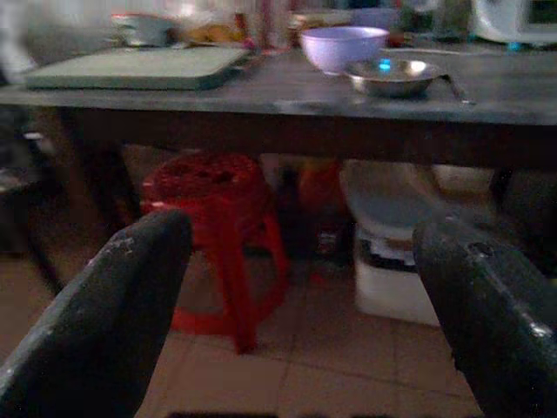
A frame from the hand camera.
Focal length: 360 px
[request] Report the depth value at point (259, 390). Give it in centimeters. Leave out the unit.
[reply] 87.6
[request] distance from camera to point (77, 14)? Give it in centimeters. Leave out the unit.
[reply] 91.1
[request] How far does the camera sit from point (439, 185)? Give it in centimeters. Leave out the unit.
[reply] 102.6
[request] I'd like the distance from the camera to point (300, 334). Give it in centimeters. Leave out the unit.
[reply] 99.5
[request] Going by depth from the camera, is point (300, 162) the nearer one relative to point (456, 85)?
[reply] No
